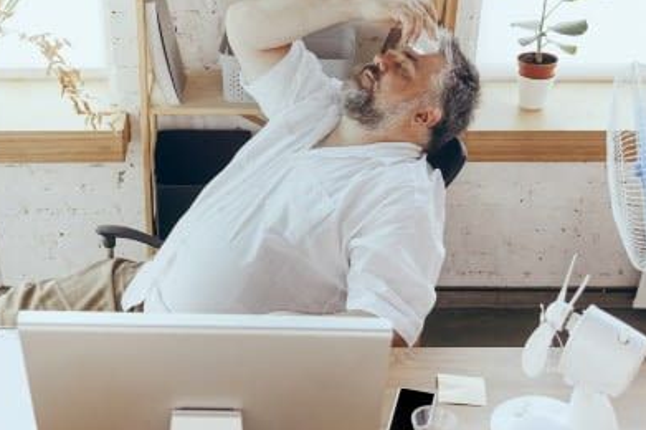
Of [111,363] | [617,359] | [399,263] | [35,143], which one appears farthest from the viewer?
[35,143]

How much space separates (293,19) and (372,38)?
401 mm

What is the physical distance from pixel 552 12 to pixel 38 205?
180 cm

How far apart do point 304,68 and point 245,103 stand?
35 centimetres

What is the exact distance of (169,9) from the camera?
3016 mm

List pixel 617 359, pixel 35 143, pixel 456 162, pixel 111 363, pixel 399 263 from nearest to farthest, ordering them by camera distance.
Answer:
pixel 111 363
pixel 617 359
pixel 399 263
pixel 456 162
pixel 35 143

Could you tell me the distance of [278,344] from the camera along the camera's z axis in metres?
1.28

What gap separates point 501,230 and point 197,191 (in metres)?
1.10

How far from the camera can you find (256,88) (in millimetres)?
2618

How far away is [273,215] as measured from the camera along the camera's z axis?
2.28 m

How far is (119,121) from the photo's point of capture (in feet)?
9.88

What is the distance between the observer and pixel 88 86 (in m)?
3.23

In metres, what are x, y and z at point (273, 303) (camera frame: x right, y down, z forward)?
(-0.12, 0.21, 2.25)

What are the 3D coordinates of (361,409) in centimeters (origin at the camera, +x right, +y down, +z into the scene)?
(5, 27, 135)

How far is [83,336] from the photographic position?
125 cm

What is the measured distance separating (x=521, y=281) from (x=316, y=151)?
1.42m

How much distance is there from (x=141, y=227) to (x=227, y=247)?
1.07m

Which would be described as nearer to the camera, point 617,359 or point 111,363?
point 111,363

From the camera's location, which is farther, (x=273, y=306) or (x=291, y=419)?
(x=273, y=306)

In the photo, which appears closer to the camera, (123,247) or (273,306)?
(273,306)

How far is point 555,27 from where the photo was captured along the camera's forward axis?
2.97 meters

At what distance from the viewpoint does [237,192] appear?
2.40 m

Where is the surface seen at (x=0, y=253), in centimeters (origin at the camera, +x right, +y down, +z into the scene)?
(-111, 13, 327)
